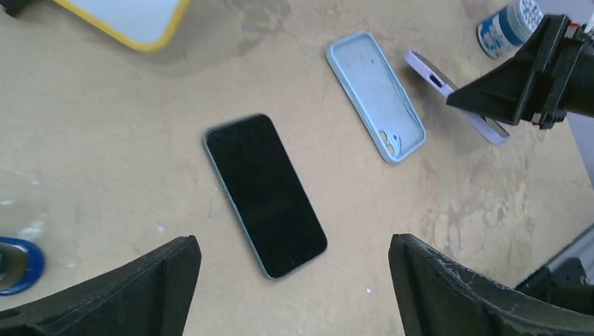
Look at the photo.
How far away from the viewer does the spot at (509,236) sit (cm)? 49.0 cm
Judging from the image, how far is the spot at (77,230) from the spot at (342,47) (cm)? 31.8 cm
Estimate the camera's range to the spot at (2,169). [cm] 26.2 cm
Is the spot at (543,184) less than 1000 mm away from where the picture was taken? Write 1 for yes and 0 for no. 1
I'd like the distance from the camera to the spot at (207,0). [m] 0.363 m
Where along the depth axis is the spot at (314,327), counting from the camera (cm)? 33.5 cm
